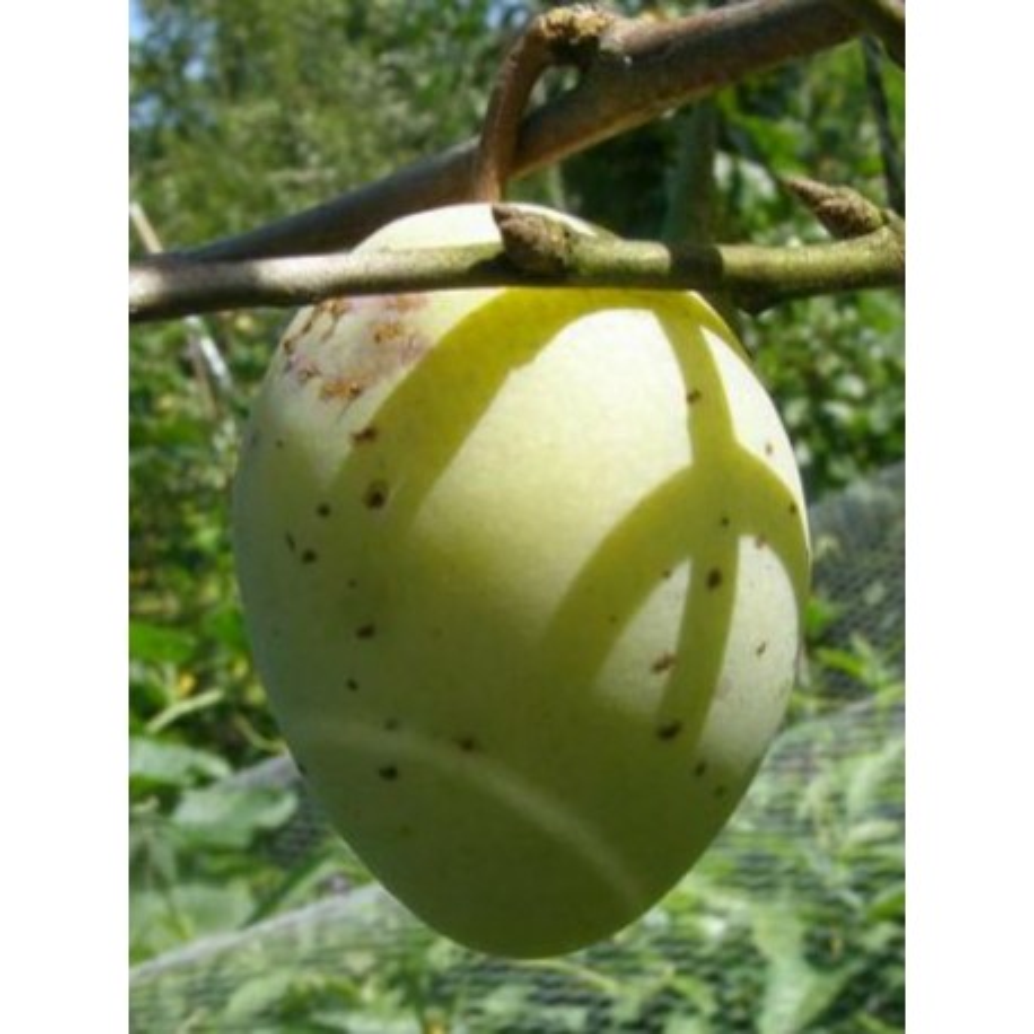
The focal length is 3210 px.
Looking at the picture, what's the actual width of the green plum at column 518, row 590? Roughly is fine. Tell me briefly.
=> Around 4 cm across.
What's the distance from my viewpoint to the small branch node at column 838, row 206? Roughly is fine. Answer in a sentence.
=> It's about 20 cm away.
